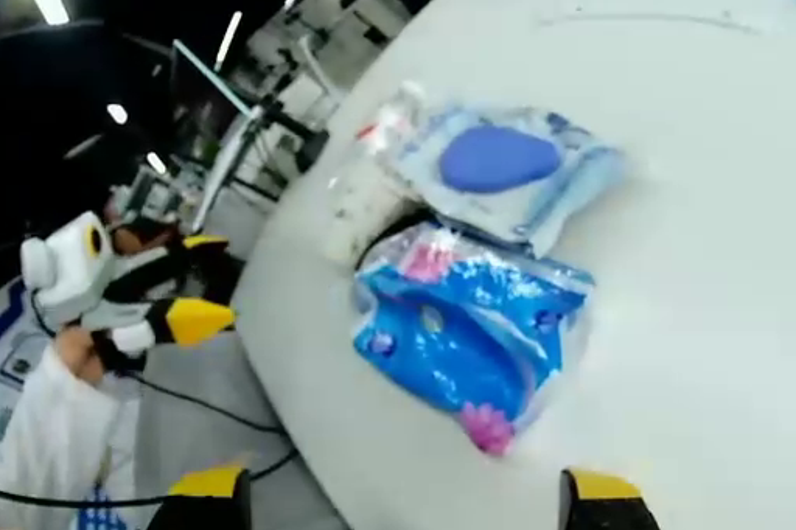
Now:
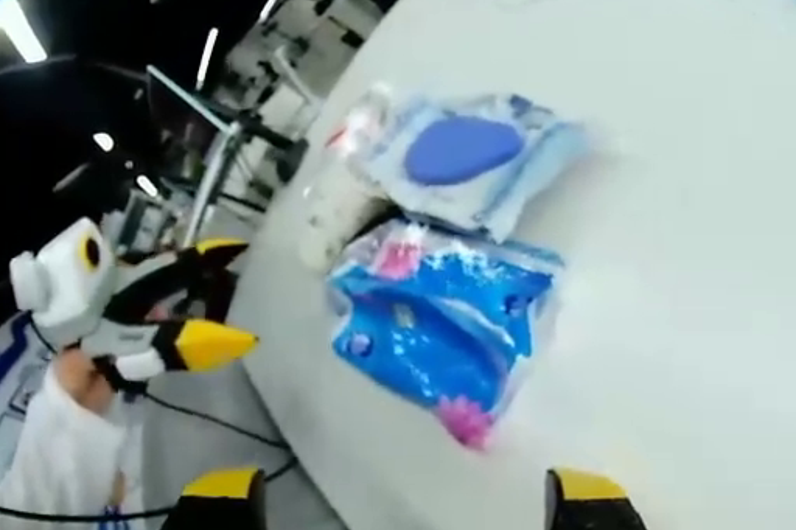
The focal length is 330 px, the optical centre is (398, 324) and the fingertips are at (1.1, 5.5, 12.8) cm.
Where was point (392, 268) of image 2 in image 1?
[420, 270]
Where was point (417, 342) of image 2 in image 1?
[444, 347]
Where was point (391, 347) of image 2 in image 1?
[415, 349]
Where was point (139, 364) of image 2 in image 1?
[133, 336]
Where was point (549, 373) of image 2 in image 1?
[578, 389]
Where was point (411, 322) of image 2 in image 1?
[438, 327]
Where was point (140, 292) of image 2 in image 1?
[137, 279]
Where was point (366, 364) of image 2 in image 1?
[387, 364]
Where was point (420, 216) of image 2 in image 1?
[455, 222]
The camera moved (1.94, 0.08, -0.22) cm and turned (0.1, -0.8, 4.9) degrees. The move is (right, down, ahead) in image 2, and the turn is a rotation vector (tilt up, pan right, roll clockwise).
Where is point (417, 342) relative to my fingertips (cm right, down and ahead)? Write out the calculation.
Match in image 1: (444, 347)
Lens distortion: small
Without the rotation = (444, 347) rotated by (-0.1, 0.8, -4.9) degrees = (451, 343)
Parallax in x = 451 - 417 = 34 px
Pixels from centre = 451 - 398 = 53 px
Depth = (focal length * move right - pixels from centre * move ahead) / parallax = (330 * 1.94 - 53 * (-0.22)) / 34 = (640.2 - (-11.66)) / 34 = 651.86 / 34 = 19.2 cm
Right of the camera = (x - centre x) * depth / focal length = (417 - 398) * 19.2 / 330 = 1.1 cm
Down from the camera = (y - centre y) * depth / focal length = (342 - 324) * 19.2 / 330 = 1.0 cm
From the fingertips = (right, down, depth) - fingertips = (1.1, 1.0, 19.2) - (1.1, 5.5, 12.8) = (0.0, -4.5, 6.4) cm
Between the fingers? no
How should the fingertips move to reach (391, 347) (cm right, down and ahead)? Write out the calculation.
Match in image 1: (415, 349)
Lens distortion: small
Without the rotation = (415, 349) rotated by (-0.1, 0.8, -4.9) degrees = (422, 348)
Parallax in x = 422 - 391 = 31 px
Pixels from centre = 422 - 398 = 24 px
Depth = (focal length * move right - pixels from centre * move ahead) / parallax = (330 * 1.94 - 24 * (-0.22)) / 31 = (640.2 - (-5.28)) / 31 = 645.48 / 31 = 20.8 cm
Right of the camera = (x - centre x) * depth / focal length = (391 - 398) * 20.8 / 330 = -0.4 cm
Down from the camera = (y - centre y) * depth / focal length = (347 - 324) * 20.8 / 330 = 1.4 cm
From the fingertips = (right, down, depth) - fingertips = (-0.4, 1.4, 20.8) - (1.1, 5.5, 12.8) = (-1.5, -4.1, 8.0) cm
Between the fingers? no
